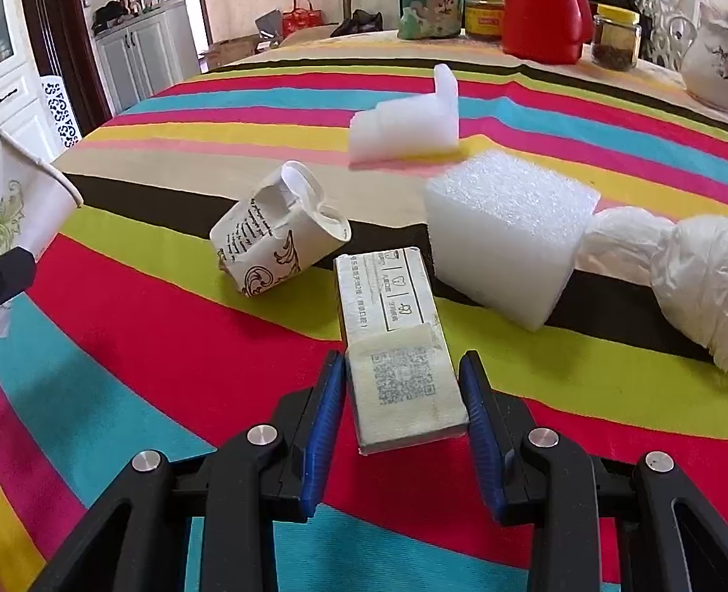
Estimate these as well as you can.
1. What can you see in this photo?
A gripper holds a small box over a colourful tablecloth, with white foam pieces, a crumpled paper cup, a scrunched white bag and some jars and containers around it.
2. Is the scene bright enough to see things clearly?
Yes, it's well lit and the objects on the table are easy to make out.
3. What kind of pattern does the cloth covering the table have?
Multicoloured stripes
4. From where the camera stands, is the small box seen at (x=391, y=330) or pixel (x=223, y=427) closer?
the small box seen at (x=391, y=330)
